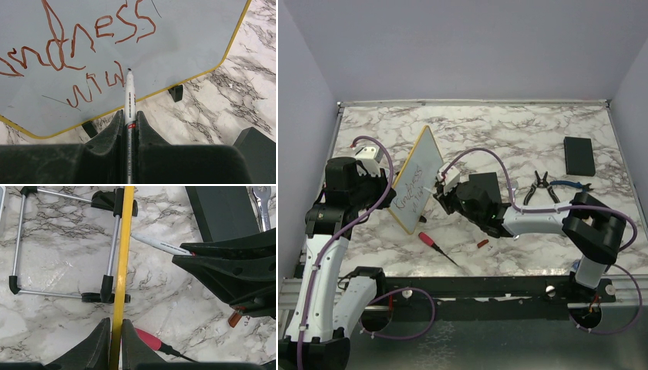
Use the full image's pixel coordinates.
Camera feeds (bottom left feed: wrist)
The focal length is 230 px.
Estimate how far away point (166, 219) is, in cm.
38.3
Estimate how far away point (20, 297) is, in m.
0.324
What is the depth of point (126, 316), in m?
0.362
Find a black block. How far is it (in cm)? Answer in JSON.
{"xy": [221, 201], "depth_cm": 38.0}
